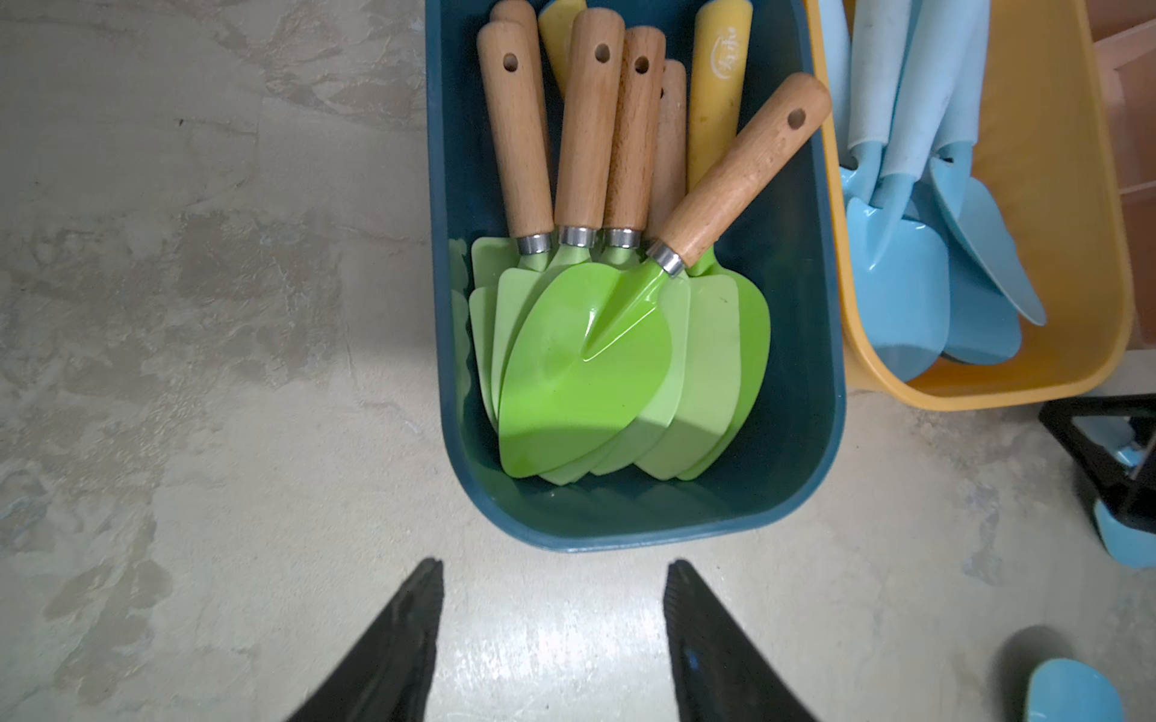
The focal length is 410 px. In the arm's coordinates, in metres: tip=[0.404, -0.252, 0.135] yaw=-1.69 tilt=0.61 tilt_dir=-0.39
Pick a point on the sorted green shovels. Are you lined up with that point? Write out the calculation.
Sorted green shovels: pixel (588, 368)
Going straight down, the gripper lands at: (536, 519)
Gap right in the image ≈ 0.028 m
Gap up in the image ≈ 0.053 m
Image right, in the arm's axes = (cos(yaw), sin(yaw)) = (cos(-1.69), sin(-1.69)) = (-0.119, -0.993)
Image up, in the arm's axes = (-sin(yaw), cos(yaw)) = (0.993, -0.119)
Move = gap right · image right + gap up · image up = 0.028 · (-0.119, -0.993) + 0.053 · (0.993, -0.119) = (0.049, -0.034) m
Target = tip + move = (0.404, -0.252) + (0.049, -0.034) = (0.453, -0.286) m
Distance to move = √(0.049² + (-0.034)²) = 0.060 m
Lined up (within 0.02 m)? 0.060 ≥ 0.02, so no
